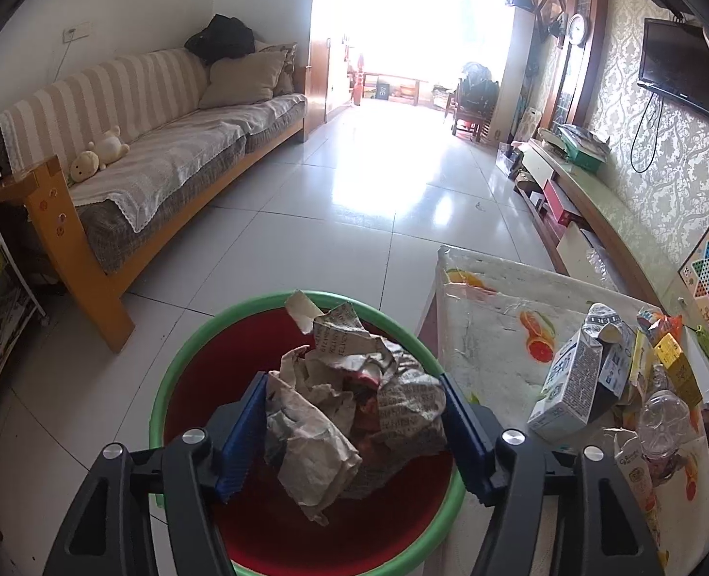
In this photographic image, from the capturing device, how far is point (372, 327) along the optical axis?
0.256 meters

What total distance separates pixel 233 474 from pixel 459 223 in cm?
140.6

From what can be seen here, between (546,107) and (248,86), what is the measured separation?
7.406 ft

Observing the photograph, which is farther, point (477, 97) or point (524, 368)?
point (477, 97)

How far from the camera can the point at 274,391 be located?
10.3 cm

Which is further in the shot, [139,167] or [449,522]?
[139,167]

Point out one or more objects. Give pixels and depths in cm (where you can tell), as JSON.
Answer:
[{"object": "clear plastic bottle", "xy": [665, 419]}, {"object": "striped sofa", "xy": [160, 137], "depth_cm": 93.7}, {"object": "round bin", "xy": [185, 360], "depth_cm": 20.6}, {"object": "low table", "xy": [492, 282], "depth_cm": 35.2}]

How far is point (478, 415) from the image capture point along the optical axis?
8.2 centimetres

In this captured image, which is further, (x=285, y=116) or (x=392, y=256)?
(x=285, y=116)

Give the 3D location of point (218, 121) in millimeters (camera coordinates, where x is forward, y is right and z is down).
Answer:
(1013, -562, -703)

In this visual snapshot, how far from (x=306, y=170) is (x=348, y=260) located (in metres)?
0.830

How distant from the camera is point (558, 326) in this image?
31.0 centimetres

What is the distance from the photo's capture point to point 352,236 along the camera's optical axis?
1150 millimetres

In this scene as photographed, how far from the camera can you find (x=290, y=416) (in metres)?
0.094

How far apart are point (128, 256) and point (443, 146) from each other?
2.402 meters

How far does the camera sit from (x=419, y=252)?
44.01 inches

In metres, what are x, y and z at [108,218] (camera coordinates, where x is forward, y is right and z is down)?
(0.538, -0.609, -0.183)

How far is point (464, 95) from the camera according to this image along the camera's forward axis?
2348 mm
